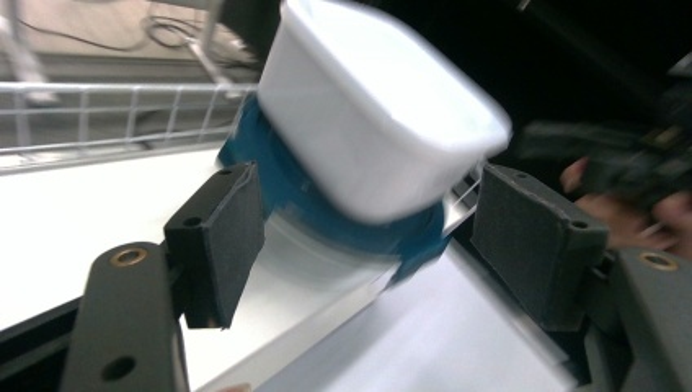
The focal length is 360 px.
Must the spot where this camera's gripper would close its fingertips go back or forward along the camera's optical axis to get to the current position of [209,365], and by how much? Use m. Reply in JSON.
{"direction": "forward", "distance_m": 0.063}

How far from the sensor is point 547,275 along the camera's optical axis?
3.20 inches

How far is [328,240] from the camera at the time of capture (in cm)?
17.8

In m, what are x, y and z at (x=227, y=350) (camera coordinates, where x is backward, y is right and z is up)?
(-0.180, -0.060, -0.079)

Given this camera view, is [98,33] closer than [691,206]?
No

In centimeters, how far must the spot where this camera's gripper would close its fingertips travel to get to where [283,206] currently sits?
7.5

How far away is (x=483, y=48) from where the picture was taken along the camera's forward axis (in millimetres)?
1201

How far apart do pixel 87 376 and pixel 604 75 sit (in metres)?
1.283

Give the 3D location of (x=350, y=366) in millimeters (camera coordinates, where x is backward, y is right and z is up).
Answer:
(-428, 5, -207)

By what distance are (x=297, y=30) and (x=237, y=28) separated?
217.2 centimetres

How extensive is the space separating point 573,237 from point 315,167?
140 mm

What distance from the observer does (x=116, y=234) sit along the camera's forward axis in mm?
199

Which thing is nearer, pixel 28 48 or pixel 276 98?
pixel 276 98

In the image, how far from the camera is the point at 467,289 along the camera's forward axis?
2.064ft

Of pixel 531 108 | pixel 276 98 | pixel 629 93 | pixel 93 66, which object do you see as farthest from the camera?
pixel 93 66

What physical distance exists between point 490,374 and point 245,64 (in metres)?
1.993

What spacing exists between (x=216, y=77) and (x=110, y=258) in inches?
76.37

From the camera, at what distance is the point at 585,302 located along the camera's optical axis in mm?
79

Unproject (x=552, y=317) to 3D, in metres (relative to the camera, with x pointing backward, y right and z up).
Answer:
(-0.083, 0.048, -0.029)

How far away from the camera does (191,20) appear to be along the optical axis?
2.117 m

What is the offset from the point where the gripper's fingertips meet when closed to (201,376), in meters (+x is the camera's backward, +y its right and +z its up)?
(-0.058, -0.073, -0.090)

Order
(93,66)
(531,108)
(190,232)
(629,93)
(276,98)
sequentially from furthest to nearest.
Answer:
(93,66) → (531,108) → (629,93) → (276,98) → (190,232)

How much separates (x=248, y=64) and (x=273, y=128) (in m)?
2.052

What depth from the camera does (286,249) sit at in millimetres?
236

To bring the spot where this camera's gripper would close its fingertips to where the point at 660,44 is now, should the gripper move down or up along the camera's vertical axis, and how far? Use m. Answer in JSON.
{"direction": "up", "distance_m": 0.398}

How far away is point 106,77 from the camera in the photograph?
1.443 meters

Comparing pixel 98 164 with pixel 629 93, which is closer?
pixel 98 164
